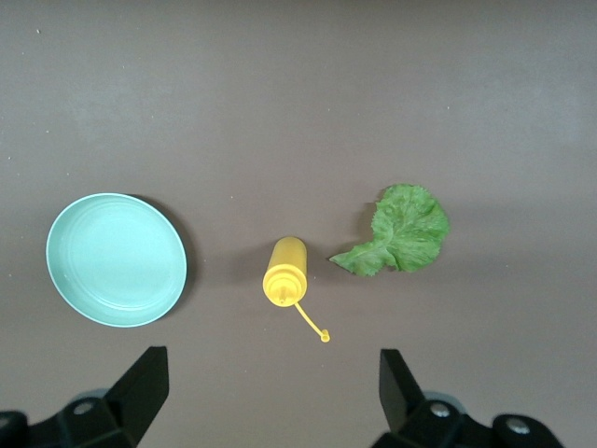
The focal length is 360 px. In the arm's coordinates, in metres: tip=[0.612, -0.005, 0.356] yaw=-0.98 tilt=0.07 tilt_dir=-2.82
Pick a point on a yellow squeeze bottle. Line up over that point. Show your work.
Yellow squeeze bottle: pixel (284, 279)
Where the gripper would land: (295, 220)
Error right in the image ≈ -0.008 m
Error up in the image ≈ -0.035 m
Image right, in the arm's axes = (cos(yaw), sin(yaw)) = (cos(-0.98), sin(-0.98)) = (0.557, -0.830)
Image up, in the arm's axes = (-sin(yaw), cos(yaw)) = (0.830, 0.557)
Move = error right × image right + error up × image up = -0.008 × (0.557, -0.830) + (-0.035) × (0.830, 0.557) = (-0.034, -0.013) m
Goal = tip + move = (0.612, -0.005) + (-0.034, -0.013) = (0.578, -0.018) m
Length of the move = √((-0.034)² + (-0.013)²) = 0.036 m
Lined up already (within 0.02 m)? 0.036 ≥ 0.02, so no
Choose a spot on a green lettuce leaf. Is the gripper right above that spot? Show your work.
Green lettuce leaf: pixel (409, 224)
Where the gripper would land: (295, 220)
Error right in the image ≈ 0.157 m
Error up in the image ≈ -0.004 m
Image right, in the arm's axes = (cos(yaw), sin(yaw)) = (cos(-0.98), sin(-0.98)) = (0.557, -0.830)
Image up, in the arm's axes = (-sin(yaw), cos(yaw)) = (0.830, 0.557)
Move = error right × image right + error up × image up = 0.157 × (0.557, -0.830) + (-0.004) × (0.830, 0.557) = (0.084, -0.133) m
Goal = tip + move = (0.612, -0.005) + (0.084, -0.133) = (0.696, -0.138) m
Length of the move = √(0.084² + (-0.133)²) = 0.157 m
Lined up (within 0.02 m)? 0.157 ≥ 0.02, so no
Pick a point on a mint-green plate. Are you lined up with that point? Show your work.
Mint-green plate: pixel (115, 254)
Where the gripper would land: (295, 220)
Error right in the image ≈ -0.263 m
Error up in the image ≈ -0.046 m
Image right, in the arm's axes = (cos(yaw), sin(yaw)) = (cos(-0.98), sin(-0.98)) = (0.557, -0.830)
Image up, in the arm's axes = (-sin(yaw), cos(yaw)) = (0.830, 0.557)
Move = error right × image right + error up × image up = -0.263 × (0.557, -0.830) + (-0.046) × (0.830, 0.557) = (-0.185, 0.193) m
Goal = tip + move = (0.612, -0.005) + (-0.185, 0.193) = (0.427, 0.188) m
Length of the move = √((-0.185)² + 0.193²) = 0.267 m
Lined up (within 0.02 m)? 0.267 ≥ 0.02, so no
